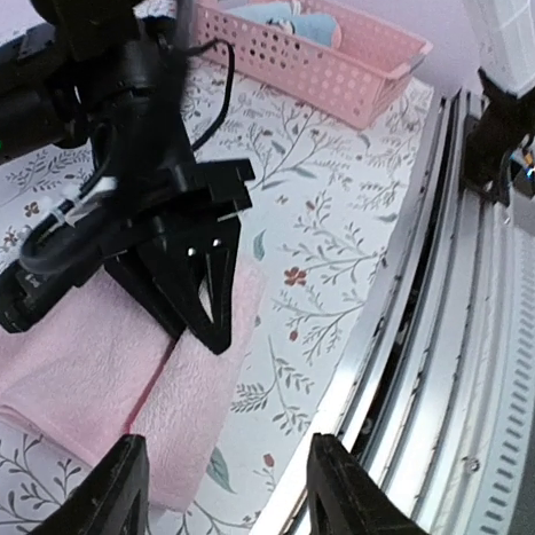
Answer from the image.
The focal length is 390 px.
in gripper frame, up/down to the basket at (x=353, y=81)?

Up by 92 mm

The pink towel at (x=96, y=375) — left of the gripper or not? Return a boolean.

True

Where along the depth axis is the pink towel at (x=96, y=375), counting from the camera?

211 mm

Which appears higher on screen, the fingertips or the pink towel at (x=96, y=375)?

The pink towel at (x=96, y=375)

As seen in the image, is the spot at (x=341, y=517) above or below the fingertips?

Below

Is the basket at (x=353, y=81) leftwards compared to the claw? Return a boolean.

False

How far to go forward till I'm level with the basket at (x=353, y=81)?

366 mm

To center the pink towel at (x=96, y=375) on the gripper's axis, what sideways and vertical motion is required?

Left by 76 mm / down by 67 mm

